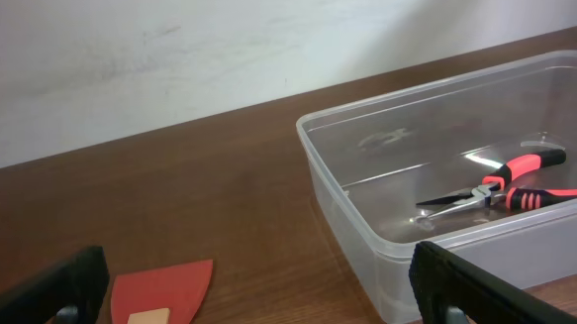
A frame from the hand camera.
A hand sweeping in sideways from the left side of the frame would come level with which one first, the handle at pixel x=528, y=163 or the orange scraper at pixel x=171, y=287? the orange scraper
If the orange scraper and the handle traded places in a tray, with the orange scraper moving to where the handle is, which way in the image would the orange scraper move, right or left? right
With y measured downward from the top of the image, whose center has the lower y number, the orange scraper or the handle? the handle
